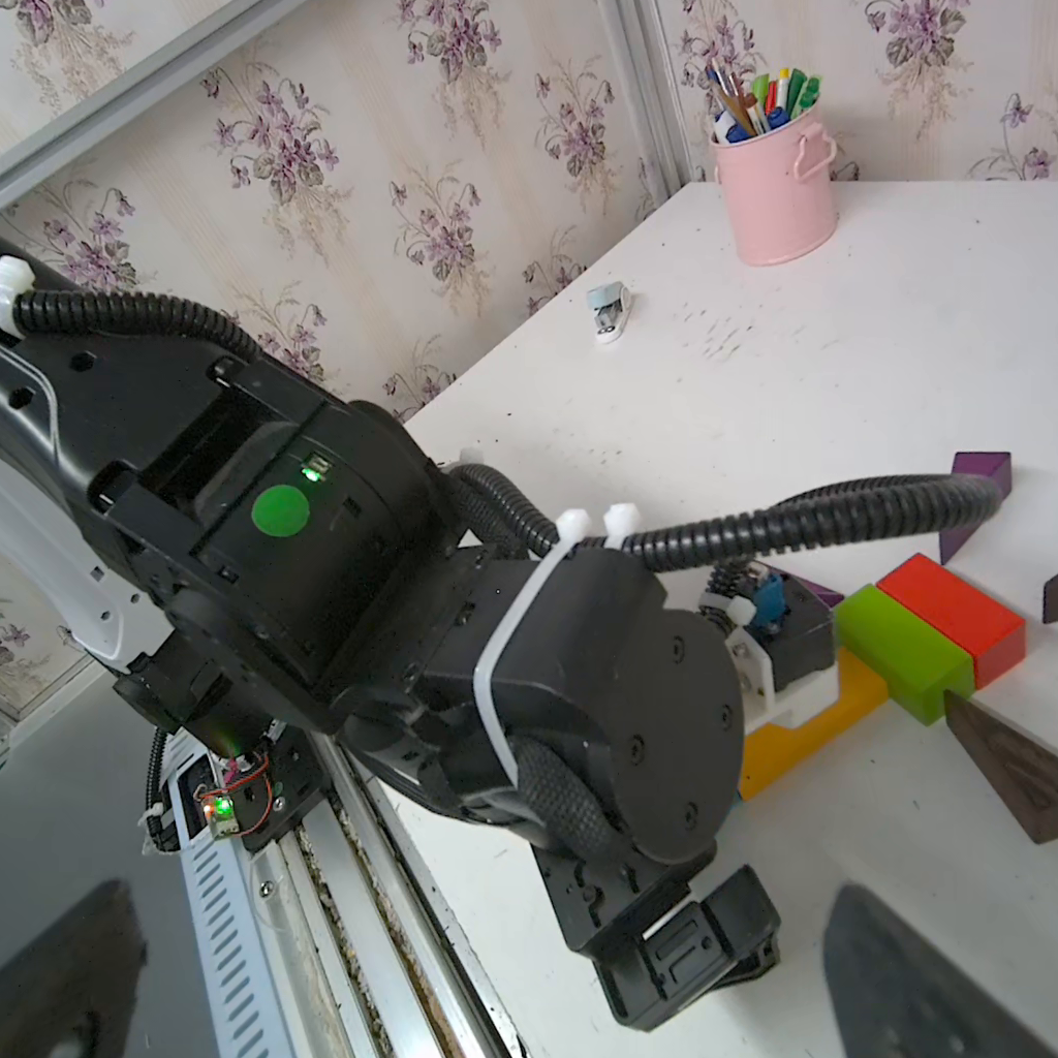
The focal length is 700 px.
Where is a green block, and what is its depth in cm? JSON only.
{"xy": [915, 658], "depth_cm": 33.5}
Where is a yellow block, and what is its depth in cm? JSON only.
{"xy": [861, 684], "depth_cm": 35.4}
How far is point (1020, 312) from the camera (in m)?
0.494
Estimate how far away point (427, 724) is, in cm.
17.9
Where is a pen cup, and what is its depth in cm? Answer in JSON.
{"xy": [771, 173], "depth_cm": 62.8}
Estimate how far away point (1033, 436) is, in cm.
42.0
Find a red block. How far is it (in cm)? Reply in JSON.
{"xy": [923, 586], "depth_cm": 35.7}
